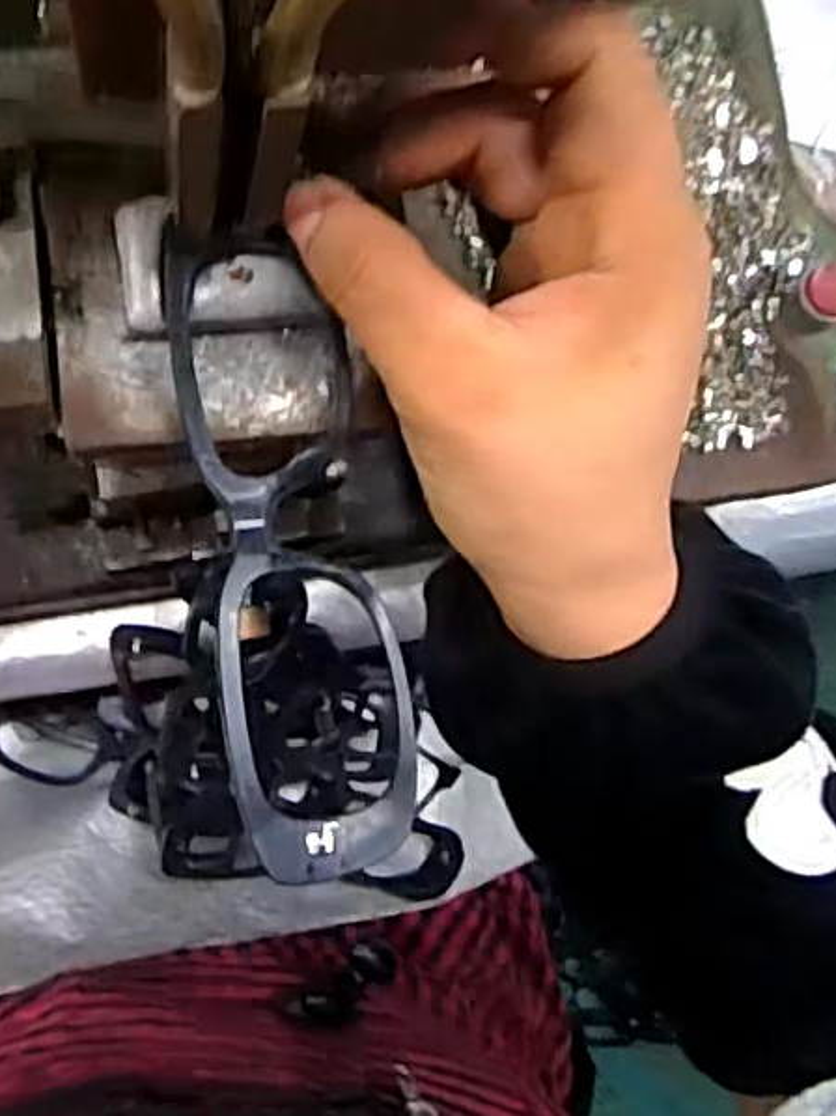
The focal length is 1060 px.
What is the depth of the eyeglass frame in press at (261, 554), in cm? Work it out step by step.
Opposite edges: (216, 244), (306, 883)
Actual size ~ 13.8 cm
Size in the image = sqrt((306 - 216)**2 + (883 - 244)**2) = 645 px
Depth = focal length * actual size / size in the image = 1060 * 13.8 / 645 = 22.7 cm
